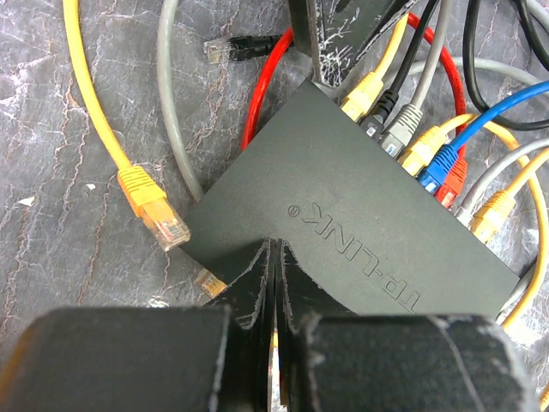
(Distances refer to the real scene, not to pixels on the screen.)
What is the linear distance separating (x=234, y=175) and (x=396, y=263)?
0.09 m

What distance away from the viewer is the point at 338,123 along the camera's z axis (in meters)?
0.16

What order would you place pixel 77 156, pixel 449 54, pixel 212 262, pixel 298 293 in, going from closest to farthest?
pixel 298 293 → pixel 212 262 → pixel 77 156 → pixel 449 54

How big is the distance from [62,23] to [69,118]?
47 millimetres

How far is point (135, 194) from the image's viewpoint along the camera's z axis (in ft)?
0.47

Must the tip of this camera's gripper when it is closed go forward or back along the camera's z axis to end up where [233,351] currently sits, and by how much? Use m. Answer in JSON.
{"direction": "back", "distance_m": 0.109}

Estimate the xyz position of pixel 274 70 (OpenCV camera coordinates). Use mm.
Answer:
(-3, -78, 192)

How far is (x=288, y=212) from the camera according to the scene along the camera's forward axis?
0.16m

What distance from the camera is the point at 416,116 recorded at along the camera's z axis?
0.599 ft

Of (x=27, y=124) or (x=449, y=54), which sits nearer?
(x=27, y=124)

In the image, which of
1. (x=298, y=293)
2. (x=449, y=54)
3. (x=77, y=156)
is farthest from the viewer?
(x=449, y=54)

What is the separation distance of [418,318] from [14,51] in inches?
8.19

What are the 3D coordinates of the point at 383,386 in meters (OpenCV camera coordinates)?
(0.009, 0.016, 0.029)

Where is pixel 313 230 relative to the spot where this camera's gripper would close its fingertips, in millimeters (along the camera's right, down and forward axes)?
(18, -8, 9)

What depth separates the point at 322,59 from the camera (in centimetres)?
14.6

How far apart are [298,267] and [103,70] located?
0.469 feet

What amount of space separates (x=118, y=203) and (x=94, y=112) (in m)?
0.05

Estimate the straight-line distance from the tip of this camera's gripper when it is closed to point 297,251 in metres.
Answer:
0.01

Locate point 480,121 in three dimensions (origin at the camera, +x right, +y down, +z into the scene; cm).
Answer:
(11.7, -5.0, 19.3)

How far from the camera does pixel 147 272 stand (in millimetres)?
175

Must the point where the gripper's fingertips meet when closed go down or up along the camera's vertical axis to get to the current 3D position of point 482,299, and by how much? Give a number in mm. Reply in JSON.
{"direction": "down", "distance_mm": 31}

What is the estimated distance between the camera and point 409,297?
170 millimetres

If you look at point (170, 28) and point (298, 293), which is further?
point (170, 28)

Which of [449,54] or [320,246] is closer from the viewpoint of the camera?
[320,246]

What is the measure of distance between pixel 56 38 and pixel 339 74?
14.0 cm

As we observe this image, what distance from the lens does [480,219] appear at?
0.640 ft

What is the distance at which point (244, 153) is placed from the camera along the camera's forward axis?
0.15 m
